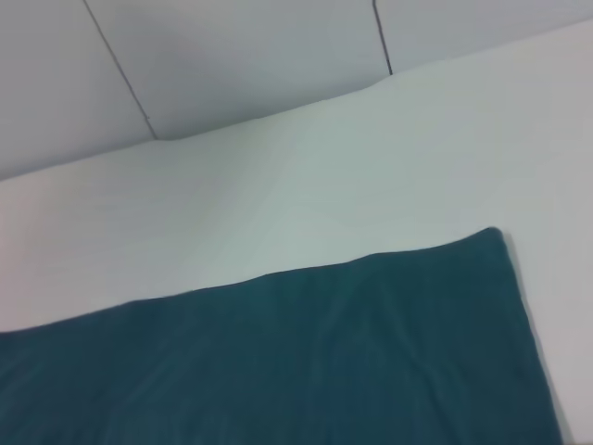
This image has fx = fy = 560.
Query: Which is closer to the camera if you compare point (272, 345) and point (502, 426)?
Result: Point (502, 426)
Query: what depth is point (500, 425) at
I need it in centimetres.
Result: 33.5 cm
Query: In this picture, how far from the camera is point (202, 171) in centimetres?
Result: 76.3 cm
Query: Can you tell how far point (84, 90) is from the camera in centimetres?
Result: 88.9 cm
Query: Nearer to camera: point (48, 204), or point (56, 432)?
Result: Point (56, 432)
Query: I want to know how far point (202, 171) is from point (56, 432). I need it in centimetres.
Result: 39.4 cm
